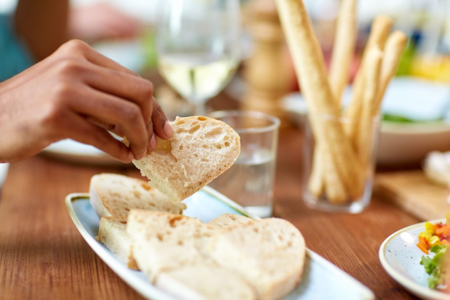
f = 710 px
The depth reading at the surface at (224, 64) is 74.3 centimetres.
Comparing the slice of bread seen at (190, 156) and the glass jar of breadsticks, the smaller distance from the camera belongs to the slice of bread.
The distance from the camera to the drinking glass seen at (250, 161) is 62.7 centimetres.
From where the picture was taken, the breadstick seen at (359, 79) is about 65.0 centimetres away.
